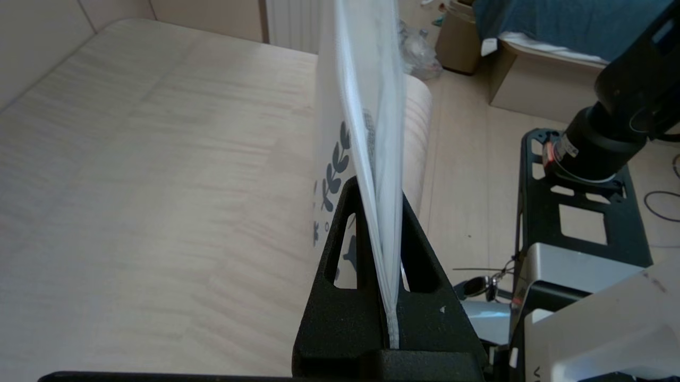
Need depth of the spot at pixel (8, 266) from the camera. Tell me briefly. Answer: The camera is 21.4 centimeters from the spot at pixel (8, 266).
By what amount is the spot at pixel (463, 260) deeper than the spot at pixel (190, 133)? Tell me briefly. Answer: That's about 78.2 centimeters.
The spot at pixel (117, 357) and the spot at pixel (557, 277): how much farther off is the second one? Tell me briefly. Answer: It's 20.6 centimeters deeper.
Between the spot at pixel (232, 274) and the spot at pixel (566, 222), how much farther out is the latter? Tell me briefly. Answer: It's 23.4 centimeters deeper.
Now find how far the spot at pixel (117, 357) is from the spot at pixel (463, 260). Tell me briefly. Answer: That's roughly 102.0 centimeters.
how far away is the spot at pixel (8, 266) from the spot at pixel (232, 274)
Tell me briefly. Answer: Just about 13.8 centimeters.
